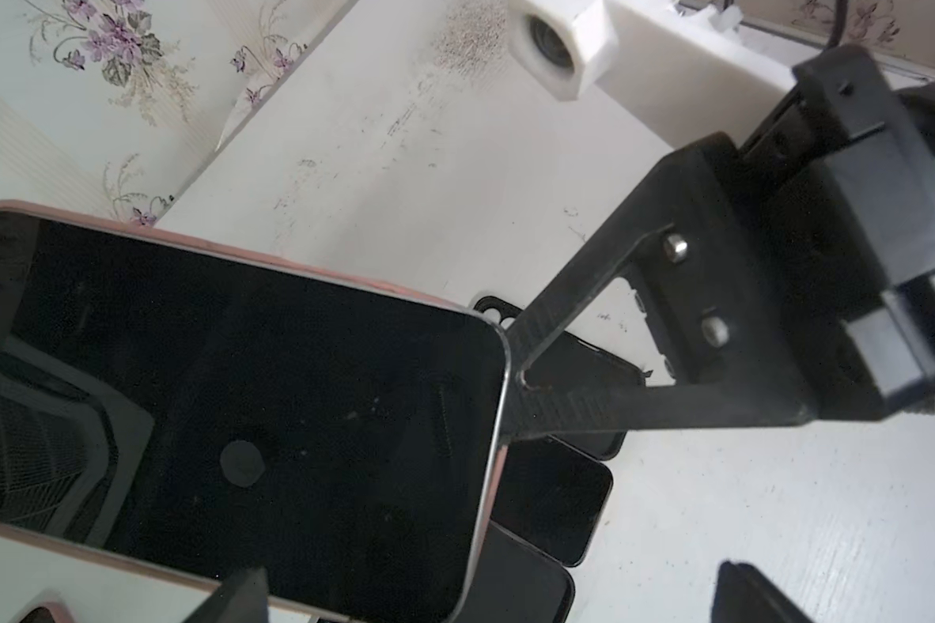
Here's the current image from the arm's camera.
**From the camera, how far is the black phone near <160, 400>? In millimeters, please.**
130 mm

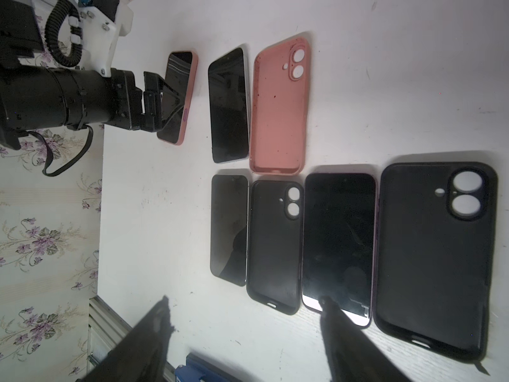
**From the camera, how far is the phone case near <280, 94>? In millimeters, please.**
276 mm

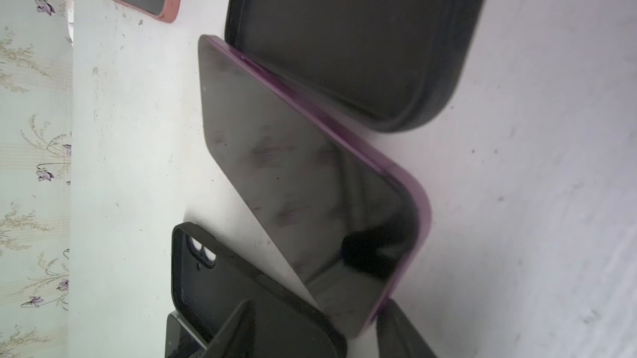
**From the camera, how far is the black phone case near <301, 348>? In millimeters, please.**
139 mm

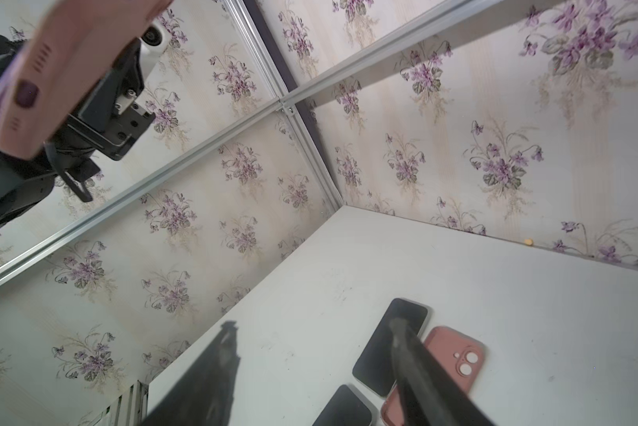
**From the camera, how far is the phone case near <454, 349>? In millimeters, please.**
377 mm

